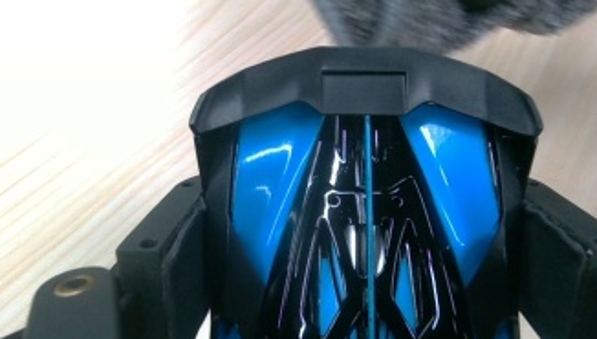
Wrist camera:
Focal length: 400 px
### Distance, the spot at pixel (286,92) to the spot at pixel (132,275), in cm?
4.1 cm

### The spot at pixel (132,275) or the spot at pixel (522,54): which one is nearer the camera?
The spot at pixel (132,275)

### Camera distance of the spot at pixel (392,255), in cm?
7.3 cm

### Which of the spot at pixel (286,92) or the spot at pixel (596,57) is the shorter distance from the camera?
The spot at pixel (286,92)

